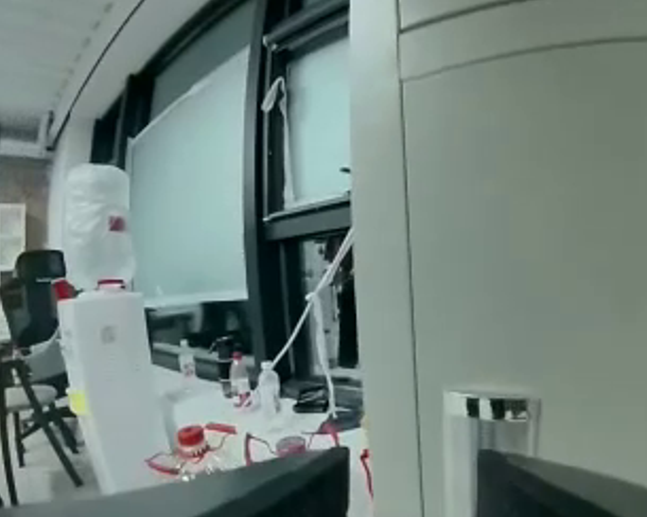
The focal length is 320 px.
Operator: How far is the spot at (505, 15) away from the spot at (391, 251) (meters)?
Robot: 0.118 m or so.
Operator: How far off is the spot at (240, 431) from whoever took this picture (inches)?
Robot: The camera is 38.9 in from the spot at (240, 431).
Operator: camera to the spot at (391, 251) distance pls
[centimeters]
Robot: Depth: 14.0 cm.
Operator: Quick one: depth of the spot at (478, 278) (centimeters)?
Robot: 11.3 cm or so.
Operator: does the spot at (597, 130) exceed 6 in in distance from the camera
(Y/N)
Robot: N
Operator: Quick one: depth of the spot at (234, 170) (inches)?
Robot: The spot at (234, 170) sits about 61.3 in away.
